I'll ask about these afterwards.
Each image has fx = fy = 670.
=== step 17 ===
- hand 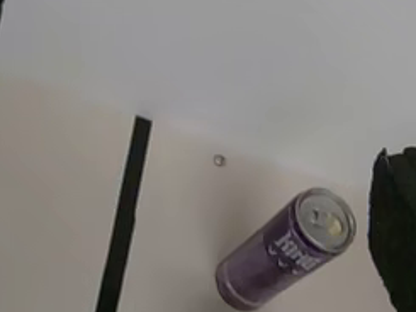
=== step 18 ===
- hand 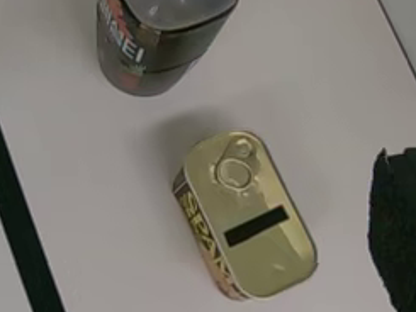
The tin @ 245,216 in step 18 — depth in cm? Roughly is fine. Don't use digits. forty centimetres
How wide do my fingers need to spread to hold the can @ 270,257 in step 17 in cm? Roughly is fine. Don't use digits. five centimetres
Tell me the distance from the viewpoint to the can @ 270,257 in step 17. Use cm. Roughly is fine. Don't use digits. fifty-five centimetres
